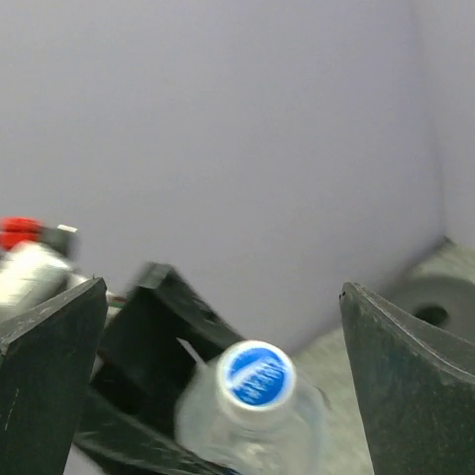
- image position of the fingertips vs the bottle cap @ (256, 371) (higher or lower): higher
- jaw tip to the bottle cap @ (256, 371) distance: 4.2 centimeters
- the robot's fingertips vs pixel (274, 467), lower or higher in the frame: higher
